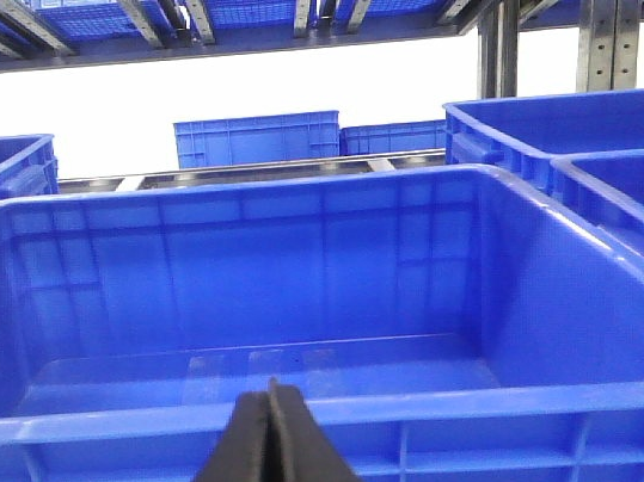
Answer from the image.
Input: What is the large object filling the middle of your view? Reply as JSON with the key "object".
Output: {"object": "empty blue plastic bin"}
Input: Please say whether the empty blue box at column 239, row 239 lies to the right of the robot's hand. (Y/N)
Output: N.
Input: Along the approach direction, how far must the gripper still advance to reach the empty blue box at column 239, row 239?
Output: Around 0.395 meters.
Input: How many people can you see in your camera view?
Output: There are no people in view.
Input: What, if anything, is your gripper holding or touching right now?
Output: My gripper doesn't appear to be holding or touching anything.
